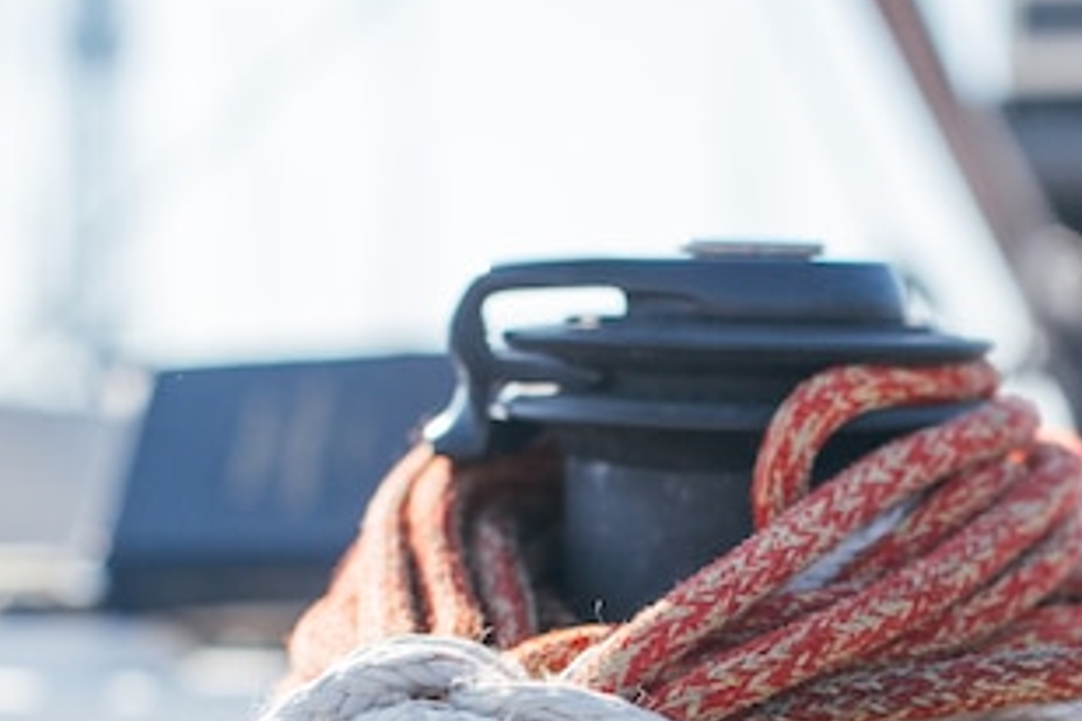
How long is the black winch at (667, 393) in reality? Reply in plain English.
The length of the black winch at (667, 393) is about 19 centimetres.

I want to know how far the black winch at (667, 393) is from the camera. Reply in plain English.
From where the picture was taken, the black winch at (667, 393) is about 144 centimetres away.

